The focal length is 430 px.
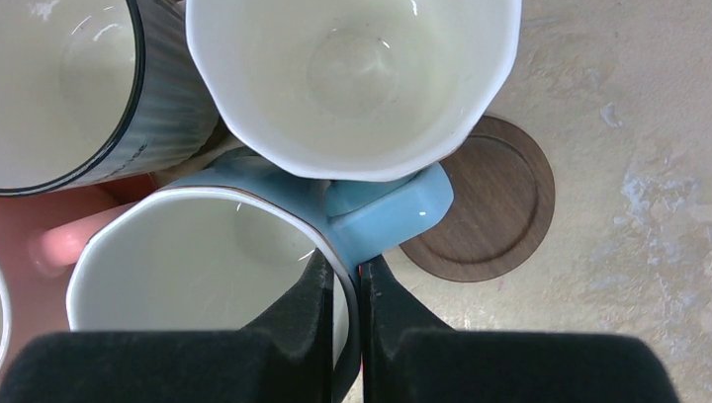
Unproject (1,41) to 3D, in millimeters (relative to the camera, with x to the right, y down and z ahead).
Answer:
(-131, -59, 157)

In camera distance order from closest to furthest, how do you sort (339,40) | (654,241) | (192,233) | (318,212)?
(318,212) → (192,233) → (339,40) → (654,241)

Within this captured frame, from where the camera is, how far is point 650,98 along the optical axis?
228 millimetres

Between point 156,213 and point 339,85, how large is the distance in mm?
119

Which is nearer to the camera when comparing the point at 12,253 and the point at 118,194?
the point at 12,253

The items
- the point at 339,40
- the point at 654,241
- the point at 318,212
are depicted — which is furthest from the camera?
the point at 654,241

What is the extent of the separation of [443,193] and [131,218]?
0.283 ft

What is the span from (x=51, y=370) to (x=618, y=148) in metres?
0.262

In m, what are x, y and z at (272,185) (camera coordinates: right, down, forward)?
(-0.024, -0.005, 0.125)

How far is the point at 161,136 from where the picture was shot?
15.5 cm

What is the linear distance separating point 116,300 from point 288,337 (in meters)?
0.081

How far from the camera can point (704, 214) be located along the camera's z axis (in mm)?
237

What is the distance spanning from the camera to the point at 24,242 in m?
0.140

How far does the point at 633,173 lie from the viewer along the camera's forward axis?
23.3cm

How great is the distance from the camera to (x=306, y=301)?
0.303ft

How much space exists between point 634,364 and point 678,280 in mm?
266

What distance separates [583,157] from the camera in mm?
232

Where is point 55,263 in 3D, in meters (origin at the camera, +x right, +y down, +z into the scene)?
(-0.103, 0.021, 0.144)

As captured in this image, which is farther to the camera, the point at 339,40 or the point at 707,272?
the point at 707,272

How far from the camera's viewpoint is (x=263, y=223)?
18.7 cm

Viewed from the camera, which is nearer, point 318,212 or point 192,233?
point 318,212

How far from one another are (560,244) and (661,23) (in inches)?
4.94

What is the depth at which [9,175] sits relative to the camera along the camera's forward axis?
137 millimetres
